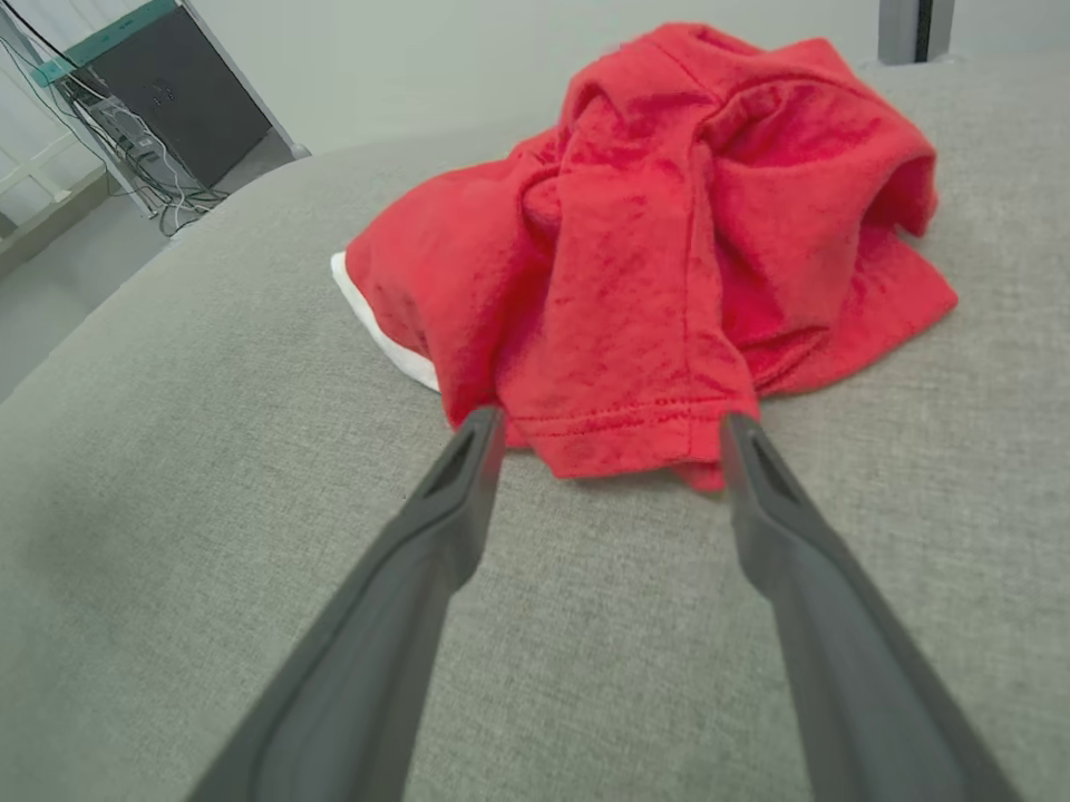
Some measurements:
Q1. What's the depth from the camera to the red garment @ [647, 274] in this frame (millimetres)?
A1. 143 mm

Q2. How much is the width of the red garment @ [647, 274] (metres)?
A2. 0.106 m

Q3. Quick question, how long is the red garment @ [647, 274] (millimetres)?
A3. 160 mm

